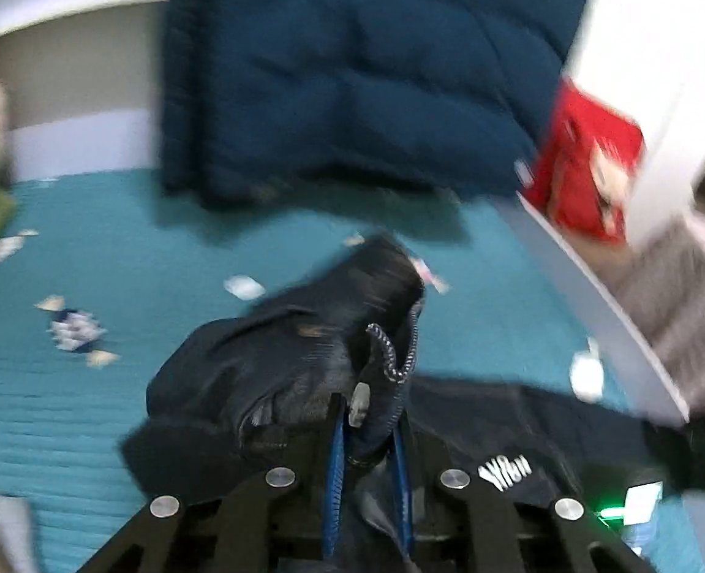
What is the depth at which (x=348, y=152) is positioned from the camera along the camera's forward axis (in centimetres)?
58.9

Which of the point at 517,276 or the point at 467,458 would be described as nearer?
the point at 467,458

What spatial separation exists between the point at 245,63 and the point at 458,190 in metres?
0.393

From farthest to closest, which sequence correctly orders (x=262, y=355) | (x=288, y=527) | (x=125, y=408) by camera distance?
1. (x=125, y=408)
2. (x=262, y=355)
3. (x=288, y=527)

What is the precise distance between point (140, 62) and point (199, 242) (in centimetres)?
48.5

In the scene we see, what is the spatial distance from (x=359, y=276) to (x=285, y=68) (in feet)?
1.304

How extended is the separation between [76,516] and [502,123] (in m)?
0.783

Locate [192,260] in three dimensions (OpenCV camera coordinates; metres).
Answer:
(-0.275, -0.047, 0.604)

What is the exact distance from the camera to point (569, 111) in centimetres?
91.6

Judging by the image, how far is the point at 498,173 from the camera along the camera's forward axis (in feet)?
1.870

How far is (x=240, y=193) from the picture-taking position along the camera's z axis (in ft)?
1.678

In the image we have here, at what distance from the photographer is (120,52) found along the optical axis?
606 mm

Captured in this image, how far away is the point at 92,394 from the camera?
0.388m

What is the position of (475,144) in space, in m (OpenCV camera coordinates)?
(0.190, -0.227, 0.542)

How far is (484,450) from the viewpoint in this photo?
42.7 centimetres

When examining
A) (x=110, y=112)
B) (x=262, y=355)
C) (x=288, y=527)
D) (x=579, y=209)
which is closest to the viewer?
(x=288, y=527)

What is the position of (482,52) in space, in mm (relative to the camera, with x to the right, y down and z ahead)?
(186, -348, 451)

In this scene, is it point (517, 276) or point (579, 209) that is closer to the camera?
point (517, 276)

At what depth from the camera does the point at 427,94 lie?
1.684 ft

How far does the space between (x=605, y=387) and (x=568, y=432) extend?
165 millimetres

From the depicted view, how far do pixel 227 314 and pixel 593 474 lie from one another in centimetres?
58.8

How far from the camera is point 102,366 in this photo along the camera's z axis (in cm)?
42.2

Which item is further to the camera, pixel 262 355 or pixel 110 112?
pixel 110 112
